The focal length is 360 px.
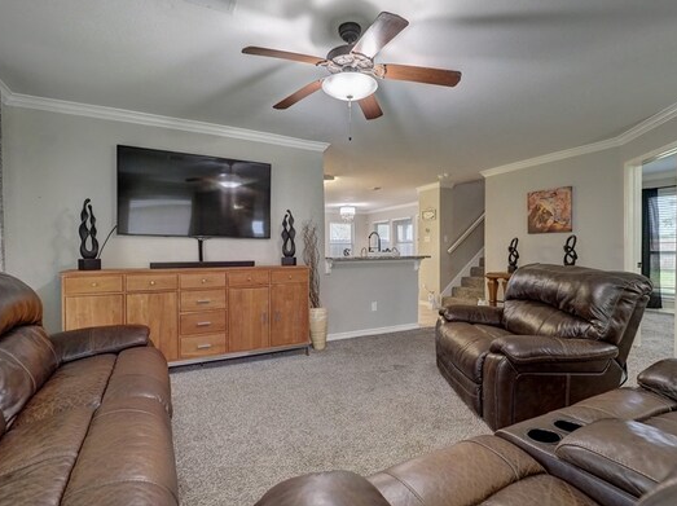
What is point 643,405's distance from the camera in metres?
1.37

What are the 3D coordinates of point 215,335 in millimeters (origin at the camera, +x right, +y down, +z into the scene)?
(-1146, 770, 3280)

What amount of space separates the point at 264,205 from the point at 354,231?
324 inches

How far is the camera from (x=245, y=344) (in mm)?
3415

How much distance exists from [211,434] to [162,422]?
3.16ft

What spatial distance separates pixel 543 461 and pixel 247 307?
9.19 ft

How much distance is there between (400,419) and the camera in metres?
2.32

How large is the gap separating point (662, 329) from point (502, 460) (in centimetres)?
553

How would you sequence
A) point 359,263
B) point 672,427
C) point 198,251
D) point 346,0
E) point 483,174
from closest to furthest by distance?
point 672,427 → point 346,0 → point 198,251 → point 359,263 → point 483,174

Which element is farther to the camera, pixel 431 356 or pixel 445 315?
pixel 431 356

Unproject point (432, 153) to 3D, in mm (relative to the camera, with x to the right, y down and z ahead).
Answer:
(1247, -1319, 4761)

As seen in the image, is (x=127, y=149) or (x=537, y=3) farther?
(x=127, y=149)

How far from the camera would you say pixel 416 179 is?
6.51 m

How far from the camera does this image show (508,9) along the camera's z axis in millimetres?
1967

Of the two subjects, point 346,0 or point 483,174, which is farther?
point 483,174

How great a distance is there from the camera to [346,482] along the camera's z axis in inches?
28.1

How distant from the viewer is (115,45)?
7.42ft

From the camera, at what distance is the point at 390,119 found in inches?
139

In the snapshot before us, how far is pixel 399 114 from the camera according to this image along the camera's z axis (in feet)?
11.2

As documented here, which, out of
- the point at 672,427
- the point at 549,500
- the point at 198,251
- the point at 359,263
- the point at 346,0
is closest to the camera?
the point at 549,500

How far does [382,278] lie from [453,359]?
2.32m

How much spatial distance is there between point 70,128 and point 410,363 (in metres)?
3.84

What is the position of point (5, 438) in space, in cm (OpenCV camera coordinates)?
(-112, 62, 117)
